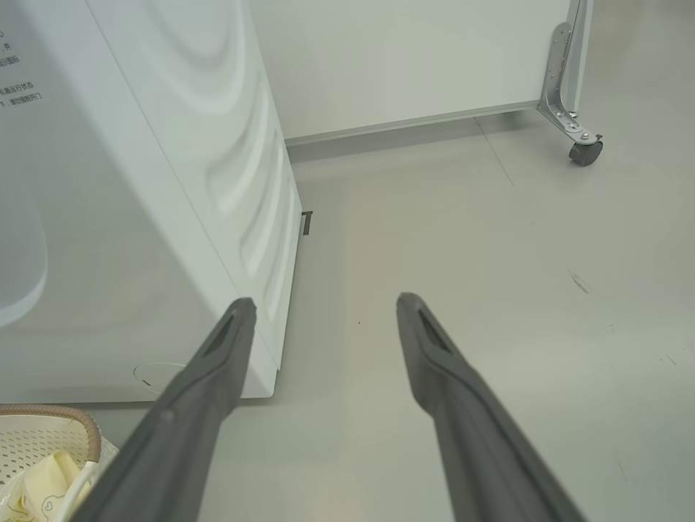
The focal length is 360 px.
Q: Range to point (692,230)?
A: Estimated at 0.608 meters.
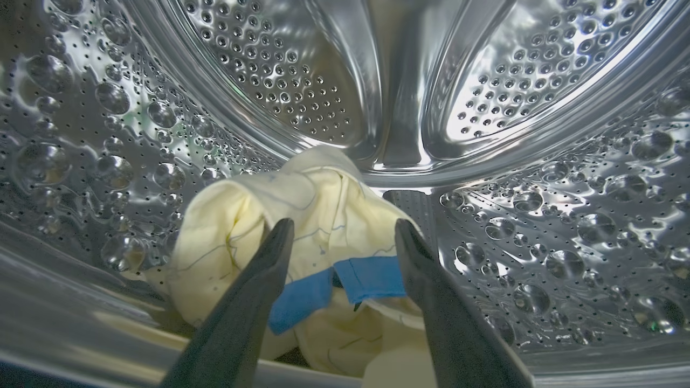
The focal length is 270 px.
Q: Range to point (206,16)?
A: Estimated at 0.255 meters.
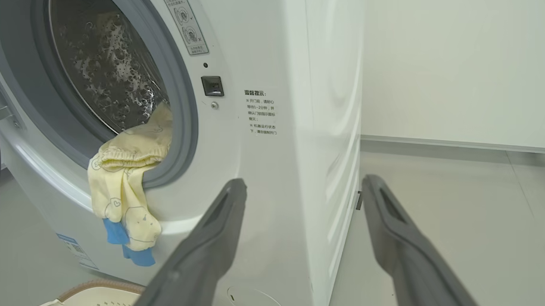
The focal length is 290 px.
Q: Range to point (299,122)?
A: Estimated at 0.291 meters.
